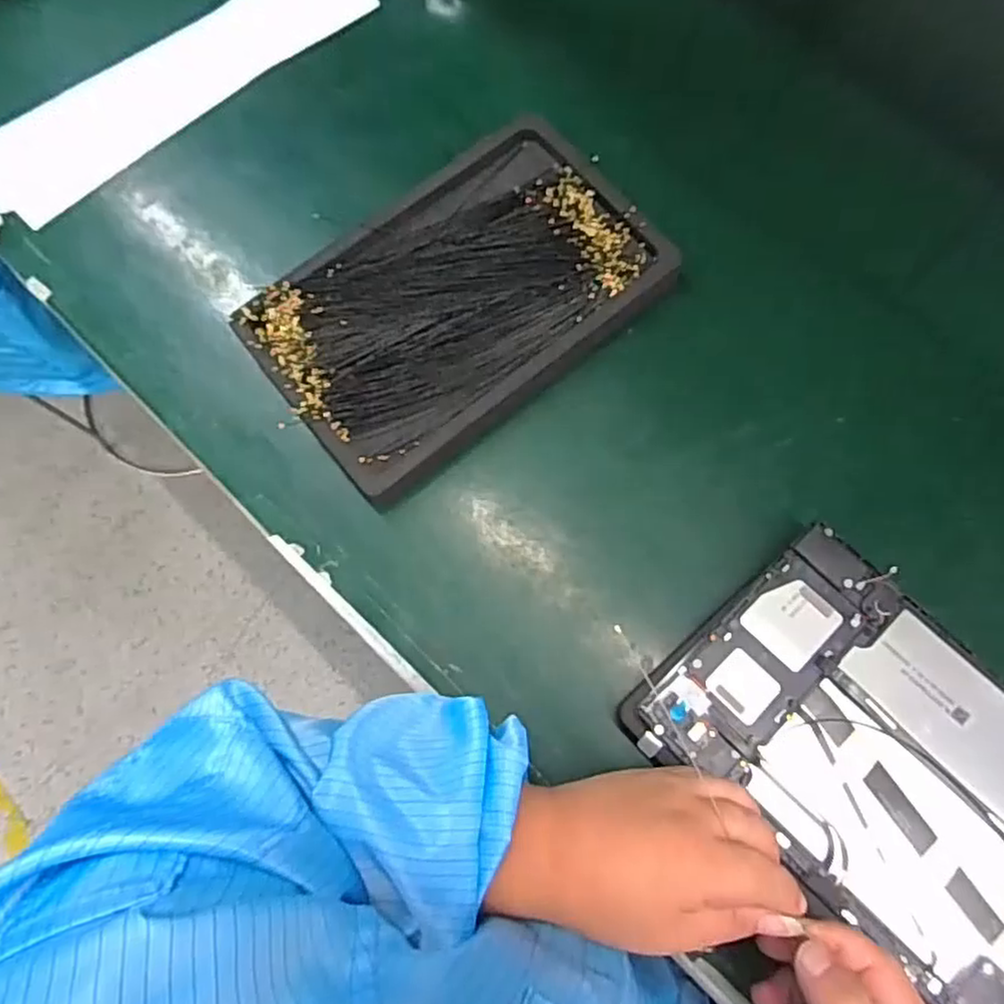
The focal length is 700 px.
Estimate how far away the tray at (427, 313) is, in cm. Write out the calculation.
Edge pixels: (307, 429), (617, 190)
Real size ≈ 25.1 cm
Size in the image = √((617 − 307)² + (429 − 190)²) = 391 px
Depth = focal length × real size / size in the image = 700 × 25.1 / 391 = 44.9 cm
